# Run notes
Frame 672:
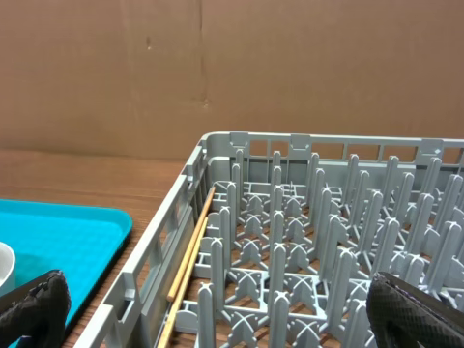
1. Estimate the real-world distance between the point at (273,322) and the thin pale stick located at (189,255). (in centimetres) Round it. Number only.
14
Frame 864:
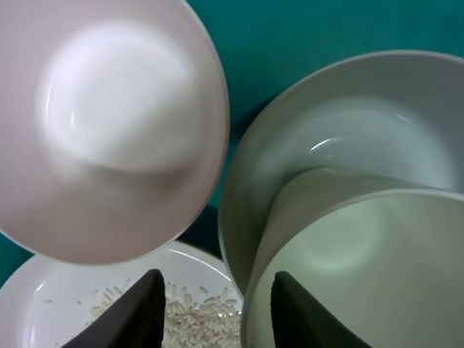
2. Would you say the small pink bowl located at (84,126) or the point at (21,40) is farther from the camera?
small pink bowl located at (84,126)
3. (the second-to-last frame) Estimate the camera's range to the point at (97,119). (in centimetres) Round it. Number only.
65
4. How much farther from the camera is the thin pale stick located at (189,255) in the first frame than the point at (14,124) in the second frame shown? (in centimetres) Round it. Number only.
21
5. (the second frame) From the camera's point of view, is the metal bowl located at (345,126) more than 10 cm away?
Yes.
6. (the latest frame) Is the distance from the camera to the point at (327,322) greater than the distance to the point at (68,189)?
No.
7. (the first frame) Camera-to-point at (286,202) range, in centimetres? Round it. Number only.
46
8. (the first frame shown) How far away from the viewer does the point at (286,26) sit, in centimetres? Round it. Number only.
52
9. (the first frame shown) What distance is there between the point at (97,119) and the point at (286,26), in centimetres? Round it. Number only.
42
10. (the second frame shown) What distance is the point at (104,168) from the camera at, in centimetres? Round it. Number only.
16
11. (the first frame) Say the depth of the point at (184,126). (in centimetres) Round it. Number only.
63
